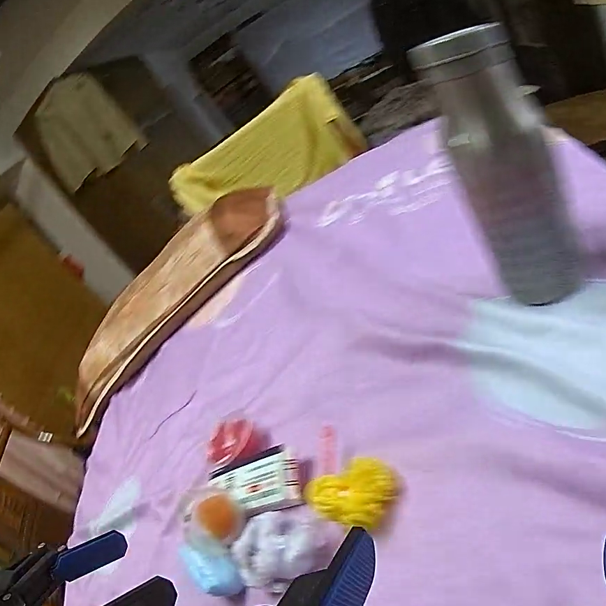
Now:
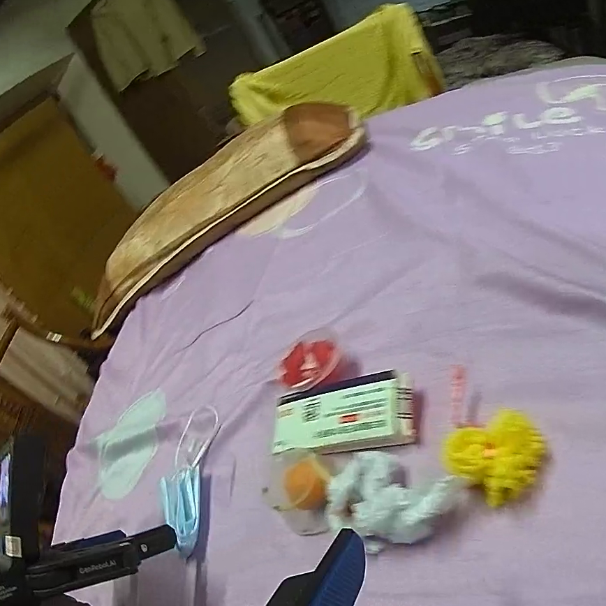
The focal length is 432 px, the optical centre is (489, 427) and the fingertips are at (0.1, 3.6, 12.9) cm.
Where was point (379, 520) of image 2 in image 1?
[270, 564]
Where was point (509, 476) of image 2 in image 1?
[357, 511]
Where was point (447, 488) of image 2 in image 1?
[311, 528]
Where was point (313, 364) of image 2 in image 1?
[232, 441]
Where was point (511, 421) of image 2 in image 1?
[357, 466]
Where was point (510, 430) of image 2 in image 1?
[356, 472]
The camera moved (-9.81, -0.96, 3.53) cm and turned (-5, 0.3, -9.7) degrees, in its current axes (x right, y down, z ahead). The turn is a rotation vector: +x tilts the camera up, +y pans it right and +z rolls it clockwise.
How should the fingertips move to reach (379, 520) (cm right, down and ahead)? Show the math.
Same point in image 1: (270, 564)
Lens distortion: too large to triangulate
Depth ≈ 21.9 cm
Right of the camera ≈ -5.9 cm
Down from the camera ≈ 4.9 cm
From the fingertips = (right, down, depth) − fingertips = (-5.9, 4.9, 21.9) − (0.1, 3.6, 12.9) = (-6.0, 1.3, 9.0) cm
Between the fingers? no
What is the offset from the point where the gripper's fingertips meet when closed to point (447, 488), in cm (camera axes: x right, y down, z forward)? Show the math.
Same point in image 1: (311, 528)
Lens distortion: too large to triangulate
Depth ≈ 22.5 cm
Right of the camera = (x − centre x) × depth / focal length = (447 − 489) × 22.5 / 432 = -2.2 cm
Down from the camera = (y − centre y) × depth / focal length = (488 − 427) × 22.5 / 432 = 3.2 cm
From the fingertips = (right, down, depth) − fingertips = (-2.2, 3.2, 22.5) − (0.1, 3.6, 12.9) = (-2.3, -0.4, 9.6) cm
Between the fingers? no
